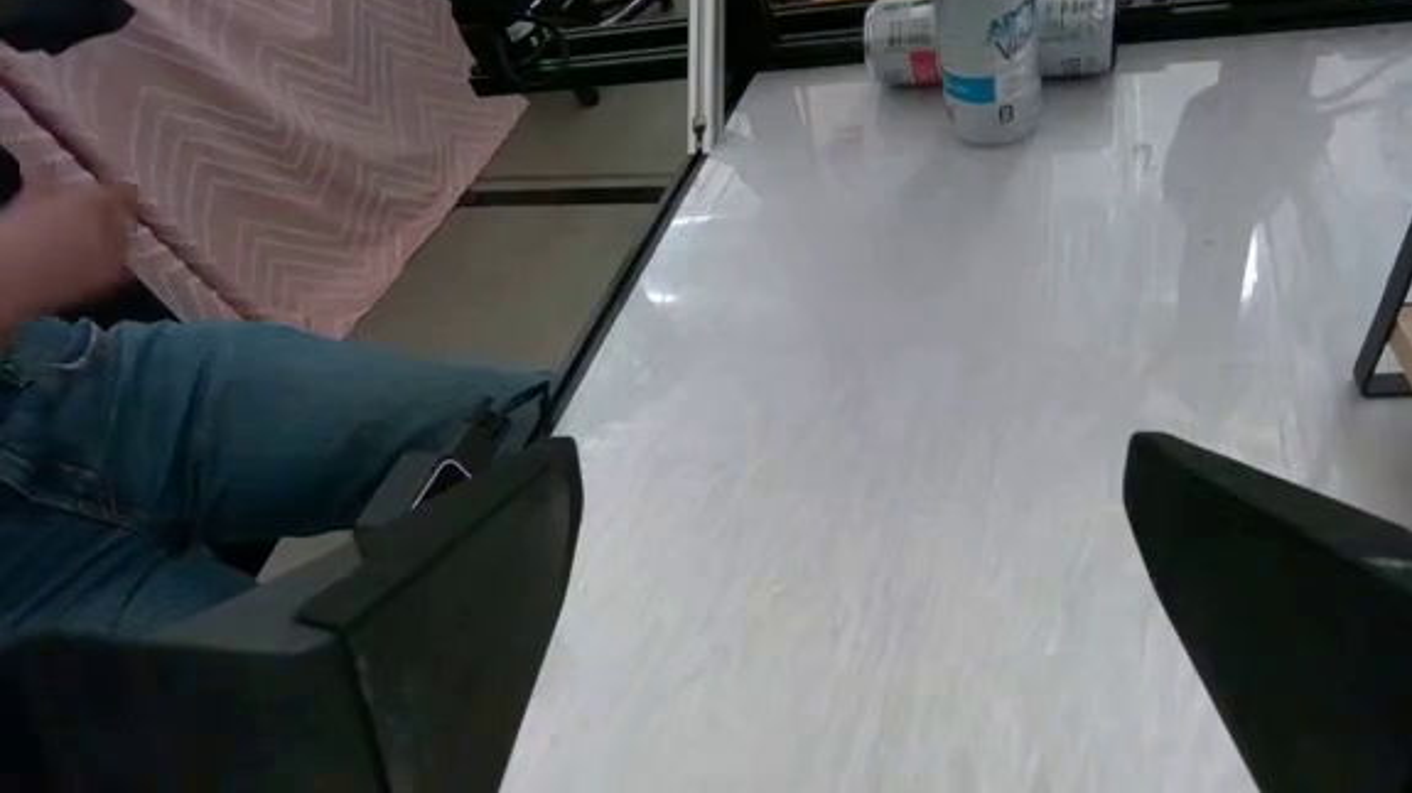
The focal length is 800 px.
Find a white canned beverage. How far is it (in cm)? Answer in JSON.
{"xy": [985, 8], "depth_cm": 43.0}
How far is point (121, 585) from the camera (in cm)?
56.1
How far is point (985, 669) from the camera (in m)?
0.282
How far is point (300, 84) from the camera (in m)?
1.870
